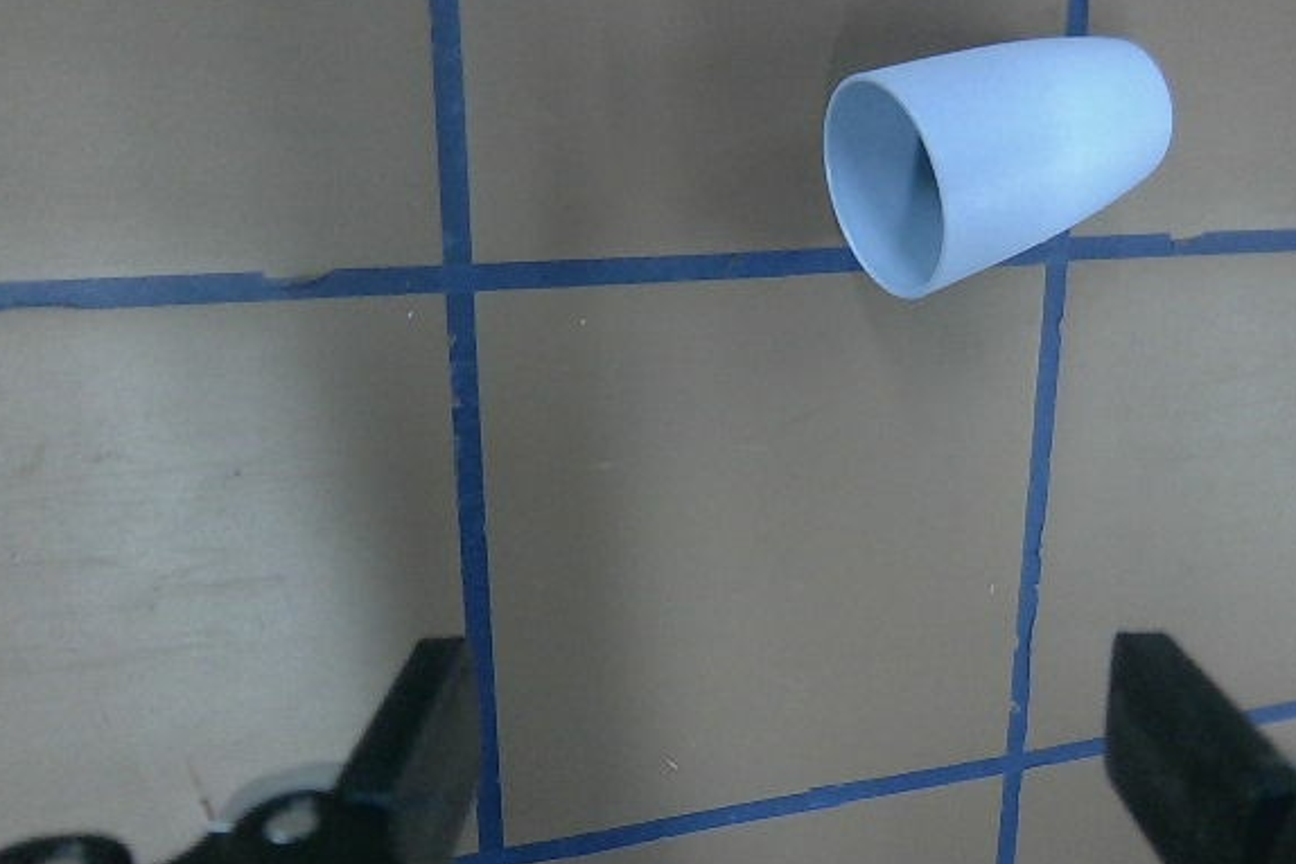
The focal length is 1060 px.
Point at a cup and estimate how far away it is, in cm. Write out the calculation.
Pixel: (969, 156)
Opposite edges: (831, 198), (1170, 121)
Apparent size = √((1170 - 831)² + (198 - 121)²) = 348 px
Physical size ≈ 12.0 cm
Distance = focal length · physical size / apparent size = 1060 · 12.0 / 348 = 36.6 cm
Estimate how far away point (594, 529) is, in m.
0.408
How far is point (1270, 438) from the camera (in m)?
0.489
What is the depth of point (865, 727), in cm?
46.6
